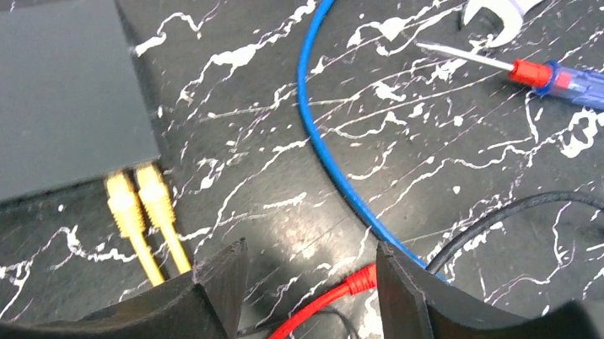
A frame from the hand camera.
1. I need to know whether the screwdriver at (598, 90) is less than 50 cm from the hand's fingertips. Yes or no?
Yes
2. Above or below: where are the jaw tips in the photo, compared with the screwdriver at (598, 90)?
Below
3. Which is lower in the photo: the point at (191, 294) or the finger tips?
The point at (191, 294)
